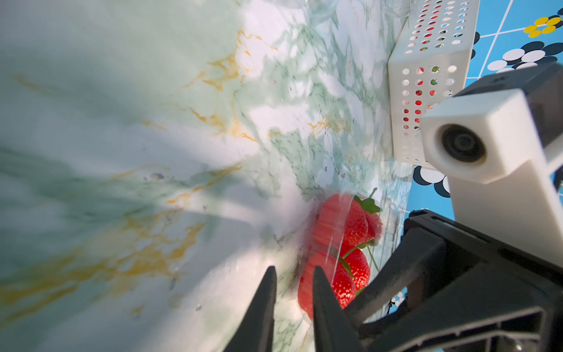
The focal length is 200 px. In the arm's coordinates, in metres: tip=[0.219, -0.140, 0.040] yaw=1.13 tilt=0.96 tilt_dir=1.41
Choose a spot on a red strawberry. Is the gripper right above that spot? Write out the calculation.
Red strawberry: pixel (343, 284)
Spot straight below the gripper: (250, 253)
Gap right in the image ≈ 0.051 m
Gap up in the image ≈ -0.037 m
Image right, in the arm's axes = (cos(yaw), sin(yaw)) = (cos(1.13), sin(1.13)) = (0.427, 0.904)
Image up, in the arm's axes = (-sin(yaw), cos(yaw)) = (-0.904, 0.427)
Move = gap right × image right + gap up × image up = 0.051 × (0.427, 0.904) + (-0.037) × (-0.904, 0.427) = (0.055, 0.030) m
Target = tip + move = (0.219, -0.140) + (0.055, 0.030) = (0.274, -0.110) m
Distance to move = √(0.055² + 0.030²) = 0.063 m
Lined up (within 0.02 m)? 0.063 ≥ 0.02, so no
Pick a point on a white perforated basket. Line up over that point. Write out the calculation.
White perforated basket: pixel (431, 56)
Spot straight below the gripper: (250, 253)
Gap right in the image ≈ 0.219 m
Gap up in the image ≈ 0.130 m
Image right, in the arm's axes = (cos(yaw), sin(yaw)) = (cos(1.13), sin(1.13)) = (0.427, 0.904)
Image up, in the arm's axes = (-sin(yaw), cos(yaw)) = (-0.904, 0.427)
Move = gap right × image right + gap up × image up = 0.219 × (0.427, 0.904) + 0.130 × (-0.904, 0.427) = (-0.024, 0.253) m
Target = tip + move = (0.219, -0.140) + (-0.024, 0.253) = (0.195, 0.113) m
Distance to move = √((-0.024)² + 0.253²) = 0.254 m
Lined up already (within 0.02 m)? 0.254 ≥ 0.02, so no
